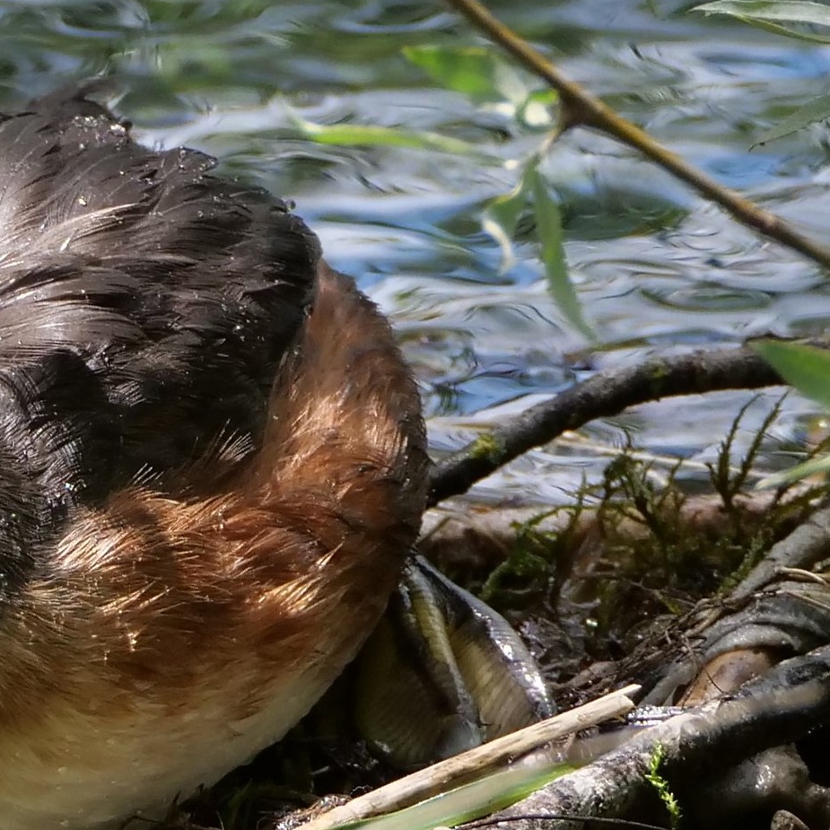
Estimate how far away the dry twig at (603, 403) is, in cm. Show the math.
Endpoints: (429, 470), (762, 356)
True span ≈ 7.3 cm
Span in pixels = √((762 − 429)² + (470 − 356)²) = 352 px
Focal length ≈ 24180 px
Depth = focal length × true span ÷ span in pixels = 24180 × 7.3 ÷ 352 = 501.5 cm
